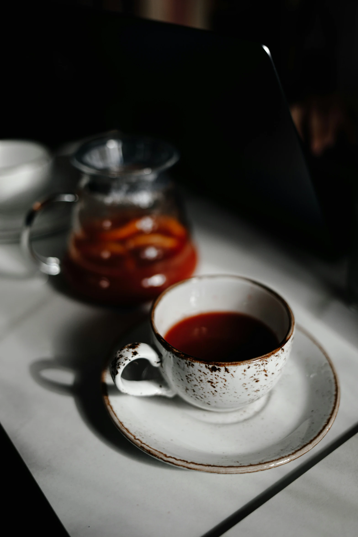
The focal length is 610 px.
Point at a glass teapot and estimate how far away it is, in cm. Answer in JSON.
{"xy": [121, 222], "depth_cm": 48.8}
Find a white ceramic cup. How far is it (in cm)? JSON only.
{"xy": [200, 372], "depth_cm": 34.6}
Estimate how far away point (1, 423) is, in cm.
39.3
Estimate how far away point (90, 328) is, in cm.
46.7
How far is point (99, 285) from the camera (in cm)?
47.8
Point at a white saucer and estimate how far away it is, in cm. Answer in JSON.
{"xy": [234, 429], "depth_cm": 37.0}
